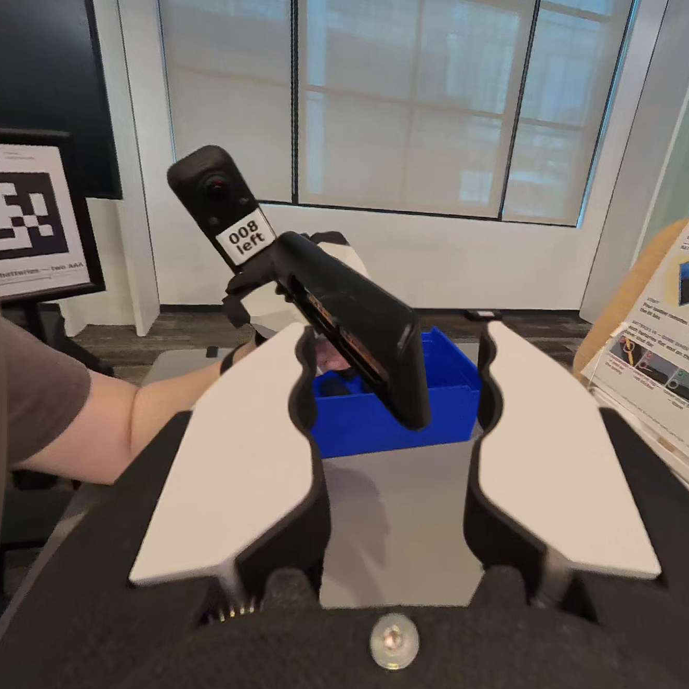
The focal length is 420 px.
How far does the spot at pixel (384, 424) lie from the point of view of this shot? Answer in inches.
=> 21.5 in
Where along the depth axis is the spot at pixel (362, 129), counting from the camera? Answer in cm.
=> 281.3 cm
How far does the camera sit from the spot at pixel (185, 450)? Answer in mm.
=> 86 mm
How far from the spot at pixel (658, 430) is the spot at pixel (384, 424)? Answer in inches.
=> 12.2 in
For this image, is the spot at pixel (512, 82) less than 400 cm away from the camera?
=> yes
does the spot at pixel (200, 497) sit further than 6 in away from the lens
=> no
